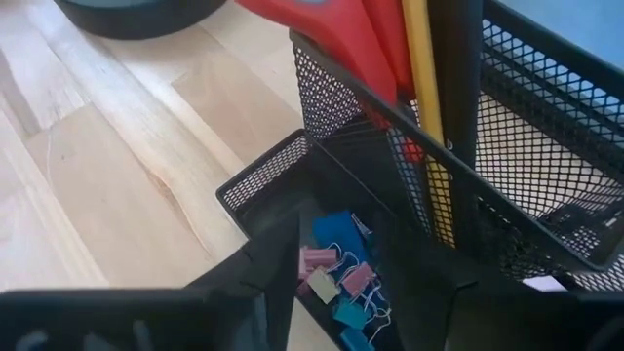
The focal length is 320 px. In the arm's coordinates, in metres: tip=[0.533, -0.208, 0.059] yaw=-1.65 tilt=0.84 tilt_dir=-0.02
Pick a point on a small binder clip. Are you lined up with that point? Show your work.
Small binder clip: pixel (358, 278)
Going straight down, the gripper lands at: (340, 262)
Gap right in the picture ≈ 0.009 m
Gap up in the picture ≈ -0.007 m
Picture right, in the arm's axes = (cos(yaw), sin(yaw)) = (cos(-1.65), sin(-1.65)) = (-0.079, -0.997)
Picture up, in the arm's axes = (-sin(yaw), cos(yaw)) = (0.997, -0.079)
Move = gap right × picture right + gap up × picture up = 0.009 × (-0.079, -0.997) + (-0.007) × (0.997, -0.079) = (-0.008, -0.008) m
Target = tip + move = (0.533, -0.208) + (-0.008, -0.008) = (0.525, -0.216) m
Distance to move = √((-0.008)² + (-0.008)²) = 0.011 m
Lined up (within 0.02 m)? 0.011 < 0.02, so yes
